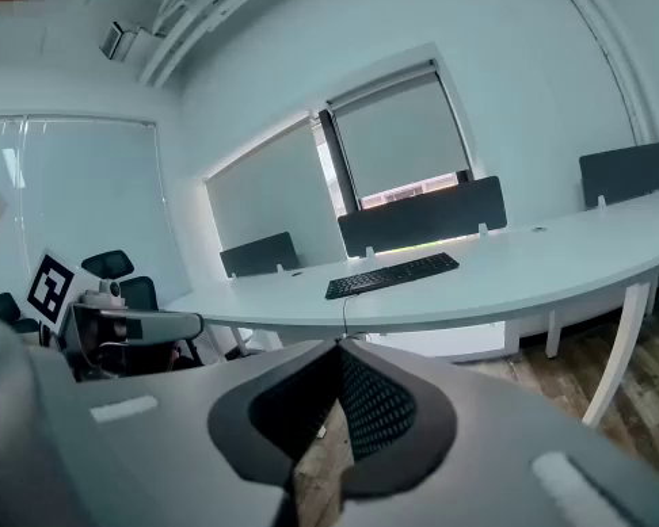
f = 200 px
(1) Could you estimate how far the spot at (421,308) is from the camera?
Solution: 17.7 in.
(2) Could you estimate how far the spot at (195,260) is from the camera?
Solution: 66.1 in.
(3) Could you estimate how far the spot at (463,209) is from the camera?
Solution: 30.5 in.
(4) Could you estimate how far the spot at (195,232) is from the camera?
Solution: 66.7 in.
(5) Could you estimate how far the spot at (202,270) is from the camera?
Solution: 67.6 in.
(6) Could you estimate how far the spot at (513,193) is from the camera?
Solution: 27.8 in.
